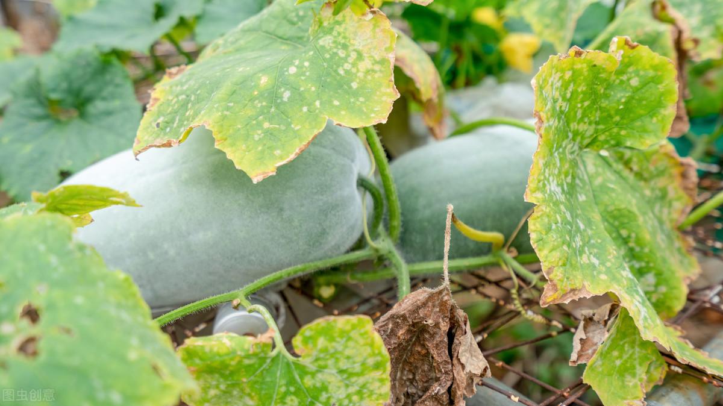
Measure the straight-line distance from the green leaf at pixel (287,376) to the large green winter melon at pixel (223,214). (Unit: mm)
approximately 246 millimeters
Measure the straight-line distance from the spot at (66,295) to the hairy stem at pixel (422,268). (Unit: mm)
approximately 467 millimeters
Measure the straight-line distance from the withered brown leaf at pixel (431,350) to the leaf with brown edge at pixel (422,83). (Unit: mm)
approximately 378 millimeters
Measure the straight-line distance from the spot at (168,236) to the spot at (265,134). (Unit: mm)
approximately 198 millimeters
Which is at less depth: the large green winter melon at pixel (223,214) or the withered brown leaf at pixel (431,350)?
the withered brown leaf
